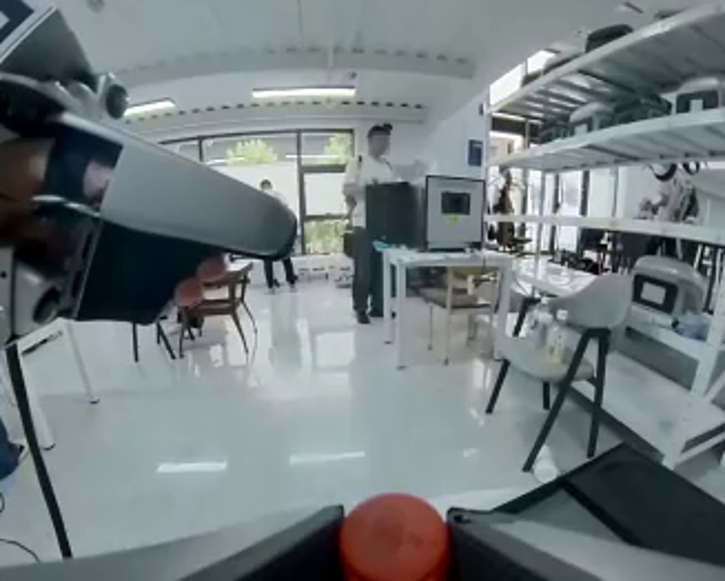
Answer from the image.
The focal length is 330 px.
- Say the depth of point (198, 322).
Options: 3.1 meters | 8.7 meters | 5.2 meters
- 3.1 meters
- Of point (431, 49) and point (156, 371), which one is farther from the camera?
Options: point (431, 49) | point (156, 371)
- point (431, 49)
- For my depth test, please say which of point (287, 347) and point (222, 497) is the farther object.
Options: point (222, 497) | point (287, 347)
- point (287, 347)
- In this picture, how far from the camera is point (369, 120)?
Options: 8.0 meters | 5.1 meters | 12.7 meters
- 5.1 meters
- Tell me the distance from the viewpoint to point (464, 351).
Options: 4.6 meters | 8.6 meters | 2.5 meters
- 2.5 meters
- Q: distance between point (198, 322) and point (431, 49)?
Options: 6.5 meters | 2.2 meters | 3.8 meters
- 3.8 meters
